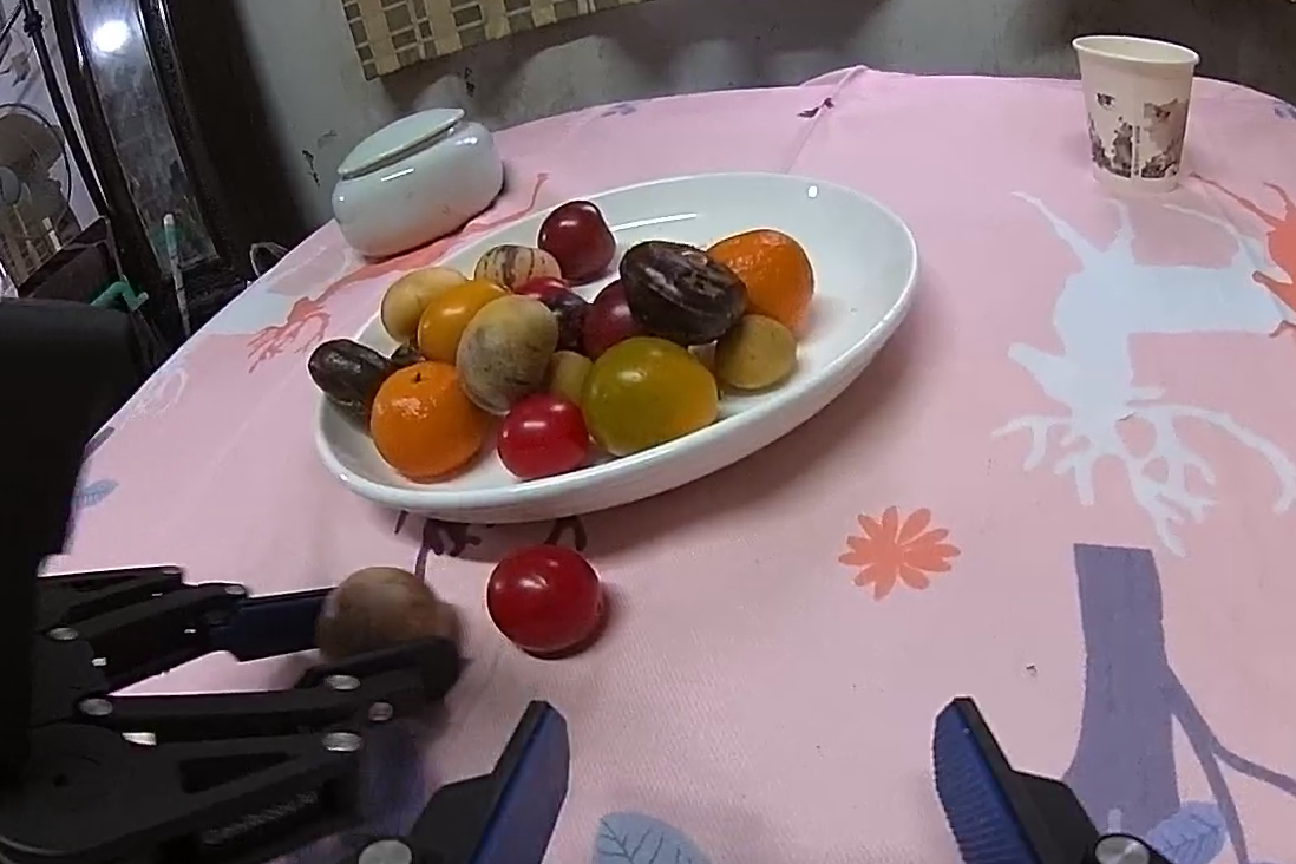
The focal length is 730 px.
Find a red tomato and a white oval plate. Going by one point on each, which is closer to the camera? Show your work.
Red tomato: at (544, 597), depth ≈ 18.7 cm
White oval plate: at (859, 247), depth ≈ 29.5 cm
Comparison: 18.7 < 29.5
Closer: red tomato
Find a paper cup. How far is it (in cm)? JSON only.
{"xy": [1134, 82], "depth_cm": 28.7}
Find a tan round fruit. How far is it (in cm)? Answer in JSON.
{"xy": [413, 289], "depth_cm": 29.0}
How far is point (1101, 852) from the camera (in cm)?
7.3
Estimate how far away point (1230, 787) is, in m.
0.134
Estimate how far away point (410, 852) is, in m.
0.074
